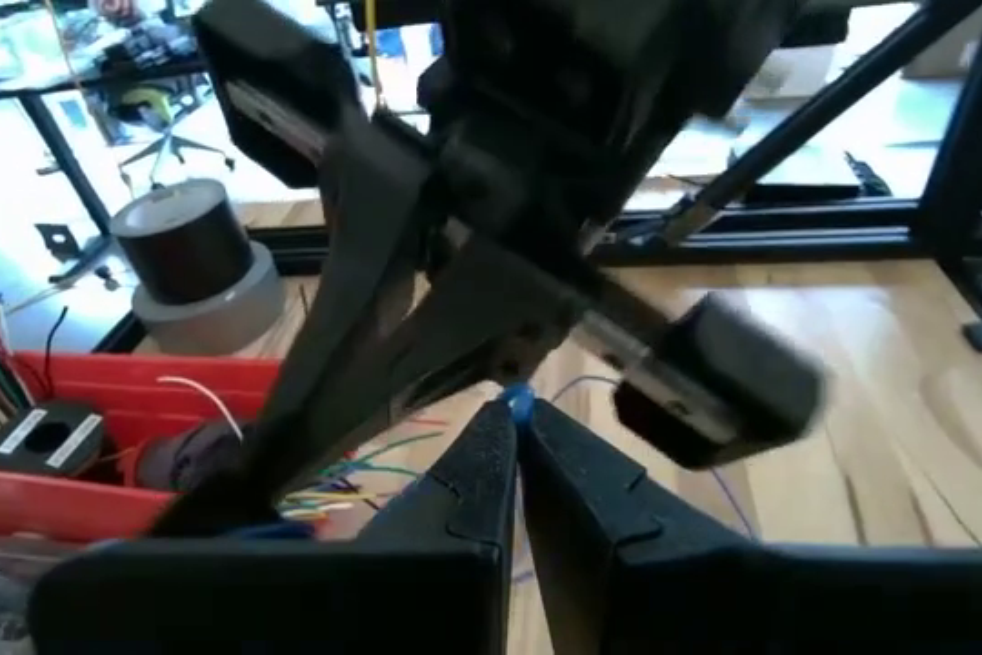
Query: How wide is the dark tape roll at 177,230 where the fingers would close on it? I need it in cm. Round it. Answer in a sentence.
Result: Edge to edge, the dark tape roll at 177,230 spans 10 centimeters.
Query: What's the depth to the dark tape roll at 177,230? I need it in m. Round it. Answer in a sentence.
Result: The camera is separated from the dark tape roll at 177,230 by 0.49 meters.
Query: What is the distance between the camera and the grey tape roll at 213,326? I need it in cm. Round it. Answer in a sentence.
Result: The distance between the lens and the grey tape roll at 213,326 is 53 centimeters.
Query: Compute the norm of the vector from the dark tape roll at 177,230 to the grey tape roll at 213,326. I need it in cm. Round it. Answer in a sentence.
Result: The segment joining the dark tape roll at 177,230 and the grey tape roll at 213,326 has a length of 9 centimeters.
